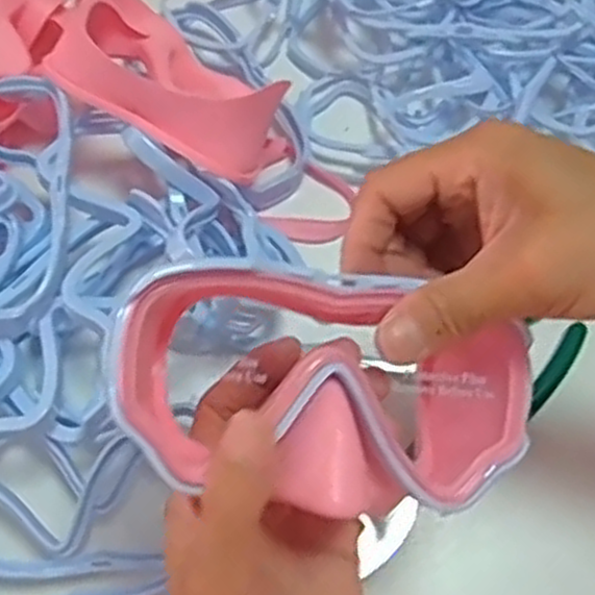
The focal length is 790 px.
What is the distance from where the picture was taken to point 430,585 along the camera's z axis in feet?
1.386

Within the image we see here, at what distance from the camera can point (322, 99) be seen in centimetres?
51.2

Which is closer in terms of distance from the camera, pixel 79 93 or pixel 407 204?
pixel 407 204

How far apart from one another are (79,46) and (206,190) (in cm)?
10.5

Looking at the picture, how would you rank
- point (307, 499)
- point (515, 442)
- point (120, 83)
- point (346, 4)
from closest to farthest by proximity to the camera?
point (307, 499)
point (515, 442)
point (120, 83)
point (346, 4)

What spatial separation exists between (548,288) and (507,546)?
8.66 inches

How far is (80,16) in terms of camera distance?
0.414 meters

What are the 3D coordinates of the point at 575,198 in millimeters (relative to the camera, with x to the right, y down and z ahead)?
(87, -32, 259)

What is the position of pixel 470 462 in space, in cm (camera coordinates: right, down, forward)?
(6.0, 5.7, 29.5)

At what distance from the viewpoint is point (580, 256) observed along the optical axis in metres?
0.255

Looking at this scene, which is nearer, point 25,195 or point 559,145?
point 559,145

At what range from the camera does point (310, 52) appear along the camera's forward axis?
0.528m

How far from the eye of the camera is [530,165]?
0.263 m

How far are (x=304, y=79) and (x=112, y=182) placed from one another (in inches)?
5.74

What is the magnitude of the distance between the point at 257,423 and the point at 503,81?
0.334 metres

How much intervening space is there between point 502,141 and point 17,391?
0.274 metres

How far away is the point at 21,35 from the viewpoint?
452 millimetres

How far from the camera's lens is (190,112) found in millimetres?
422

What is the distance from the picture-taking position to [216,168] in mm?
431

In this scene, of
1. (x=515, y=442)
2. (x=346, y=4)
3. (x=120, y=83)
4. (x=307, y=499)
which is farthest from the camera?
(x=346, y=4)

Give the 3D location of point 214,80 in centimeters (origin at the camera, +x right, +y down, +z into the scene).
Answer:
(-5.2, -13.5, 48.3)

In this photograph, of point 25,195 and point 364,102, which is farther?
point 364,102
